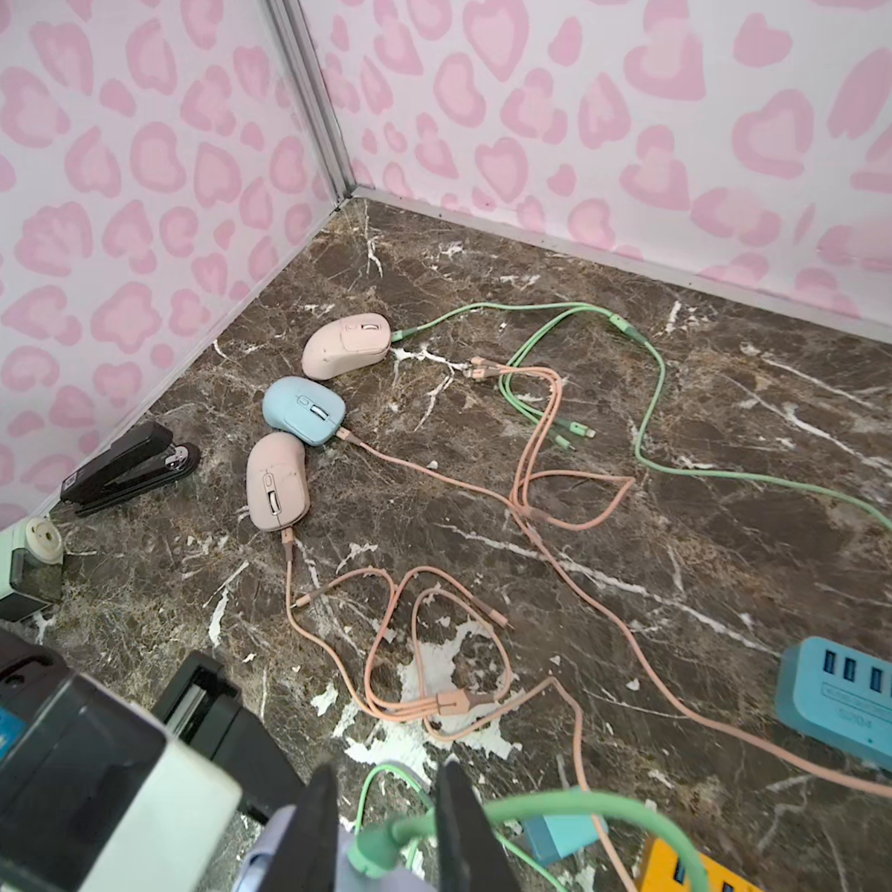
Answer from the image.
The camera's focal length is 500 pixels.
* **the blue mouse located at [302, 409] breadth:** 5.8 cm
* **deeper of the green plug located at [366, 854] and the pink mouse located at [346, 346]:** the pink mouse
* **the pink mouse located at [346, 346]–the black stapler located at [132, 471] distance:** 28.5 cm
